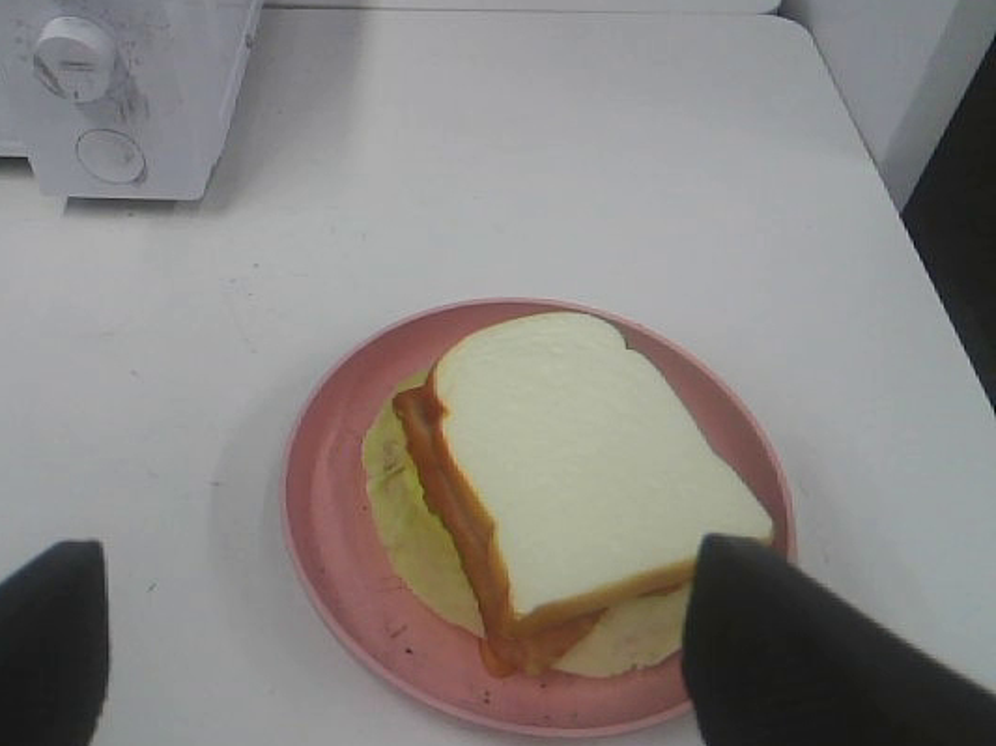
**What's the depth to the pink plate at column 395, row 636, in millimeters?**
369 millimeters.

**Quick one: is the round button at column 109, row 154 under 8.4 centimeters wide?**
Yes.

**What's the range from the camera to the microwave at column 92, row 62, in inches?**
18 inches.

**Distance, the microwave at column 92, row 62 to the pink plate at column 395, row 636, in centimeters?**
30 centimeters.

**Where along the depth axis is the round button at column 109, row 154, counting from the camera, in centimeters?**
51 centimeters.

